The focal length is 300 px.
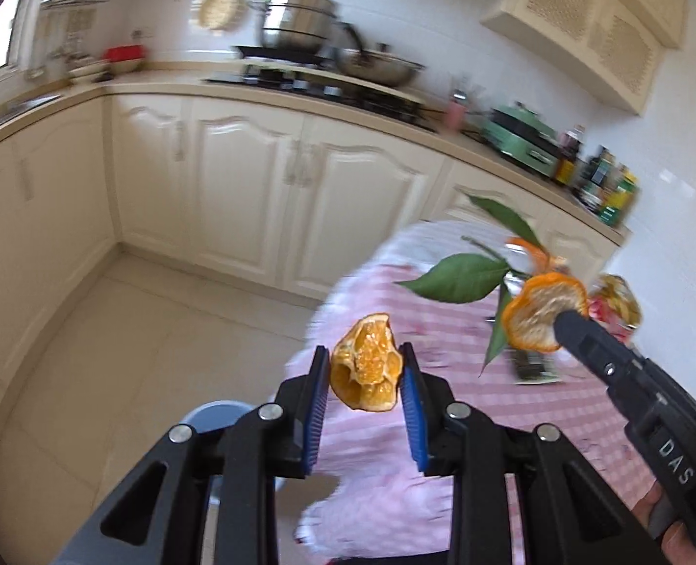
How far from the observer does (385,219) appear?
0.912m

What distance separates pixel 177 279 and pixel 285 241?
1.796 feet

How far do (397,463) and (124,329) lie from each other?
1.092 m

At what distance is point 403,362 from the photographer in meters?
0.105

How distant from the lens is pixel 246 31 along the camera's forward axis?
957 mm

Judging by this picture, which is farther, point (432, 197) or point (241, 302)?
point (241, 302)

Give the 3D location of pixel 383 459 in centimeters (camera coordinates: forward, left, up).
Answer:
(26.6, -3.4, -18.0)

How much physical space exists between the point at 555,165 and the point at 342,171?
754 millimetres

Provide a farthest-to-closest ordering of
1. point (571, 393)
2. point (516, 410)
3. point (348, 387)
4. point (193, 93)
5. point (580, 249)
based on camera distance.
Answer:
point (580, 249) > point (193, 93) > point (571, 393) > point (516, 410) > point (348, 387)

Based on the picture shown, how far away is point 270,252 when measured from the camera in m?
1.040

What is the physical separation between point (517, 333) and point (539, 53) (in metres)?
1.443

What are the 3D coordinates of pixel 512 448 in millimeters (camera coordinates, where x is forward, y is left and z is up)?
(62, -43, -44)

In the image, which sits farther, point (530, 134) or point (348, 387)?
point (530, 134)

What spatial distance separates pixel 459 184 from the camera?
80.4 centimetres

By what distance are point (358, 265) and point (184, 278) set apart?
74.6cm

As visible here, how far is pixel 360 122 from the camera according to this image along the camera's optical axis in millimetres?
722

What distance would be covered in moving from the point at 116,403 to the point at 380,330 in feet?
3.309

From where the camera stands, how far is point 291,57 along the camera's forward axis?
0.797 m

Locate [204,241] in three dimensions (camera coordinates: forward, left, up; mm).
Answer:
(1041, 544, 151)

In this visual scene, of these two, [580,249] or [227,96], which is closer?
[227,96]

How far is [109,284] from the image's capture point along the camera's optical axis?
100.1 cm

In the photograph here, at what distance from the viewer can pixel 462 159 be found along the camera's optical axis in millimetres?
750

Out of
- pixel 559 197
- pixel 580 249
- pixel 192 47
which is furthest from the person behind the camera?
pixel 192 47
